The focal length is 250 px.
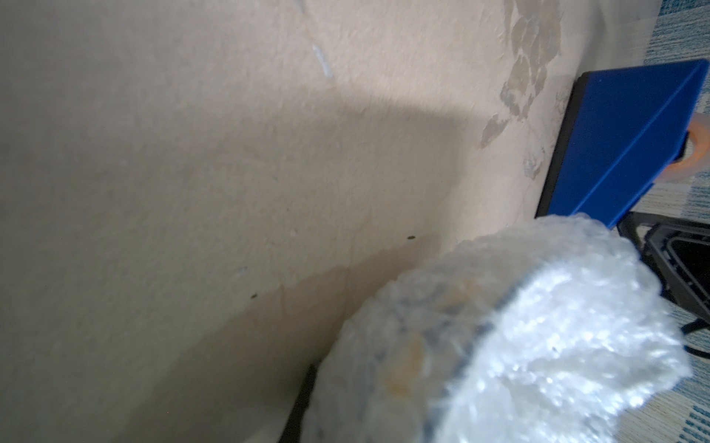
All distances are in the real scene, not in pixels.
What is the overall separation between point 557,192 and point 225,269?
0.910 feet

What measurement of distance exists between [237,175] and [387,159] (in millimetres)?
52

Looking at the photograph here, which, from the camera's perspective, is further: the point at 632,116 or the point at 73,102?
the point at 632,116

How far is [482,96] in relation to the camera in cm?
12.1

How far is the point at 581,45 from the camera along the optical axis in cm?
19.1

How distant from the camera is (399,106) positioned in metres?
0.087

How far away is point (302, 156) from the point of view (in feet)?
0.229

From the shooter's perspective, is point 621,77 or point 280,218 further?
point 621,77

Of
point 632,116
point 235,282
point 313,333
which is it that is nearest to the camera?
point 235,282

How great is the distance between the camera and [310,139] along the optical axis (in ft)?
0.230

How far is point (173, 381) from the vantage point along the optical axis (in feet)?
0.210

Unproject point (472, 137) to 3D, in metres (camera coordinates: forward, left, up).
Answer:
(0.124, -0.063, 0.037)

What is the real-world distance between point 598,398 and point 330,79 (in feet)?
0.438

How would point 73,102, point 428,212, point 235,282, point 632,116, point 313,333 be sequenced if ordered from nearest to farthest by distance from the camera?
point 73,102
point 235,282
point 313,333
point 428,212
point 632,116

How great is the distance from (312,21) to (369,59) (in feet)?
0.066

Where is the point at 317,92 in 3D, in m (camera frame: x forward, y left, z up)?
(0.068, 0.008, 0.032)

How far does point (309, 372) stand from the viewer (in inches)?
3.49

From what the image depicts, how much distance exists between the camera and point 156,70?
4.8 cm

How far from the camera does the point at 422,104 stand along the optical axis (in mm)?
95

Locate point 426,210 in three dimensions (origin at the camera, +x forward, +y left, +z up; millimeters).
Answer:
(114, -37, 3)

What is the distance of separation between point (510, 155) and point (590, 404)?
4.88 inches

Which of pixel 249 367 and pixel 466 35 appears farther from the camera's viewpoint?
pixel 466 35

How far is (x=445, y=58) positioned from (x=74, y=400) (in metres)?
0.142
